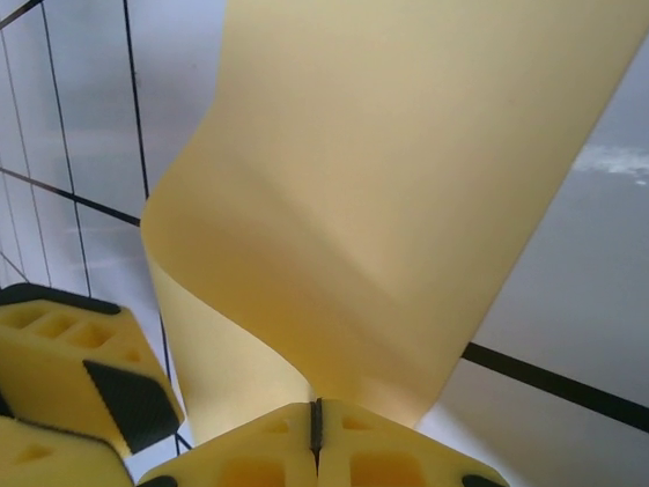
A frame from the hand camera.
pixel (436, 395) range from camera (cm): 9.5
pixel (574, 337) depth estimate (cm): 7.3
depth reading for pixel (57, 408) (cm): 11.8
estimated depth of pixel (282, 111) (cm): 11.1
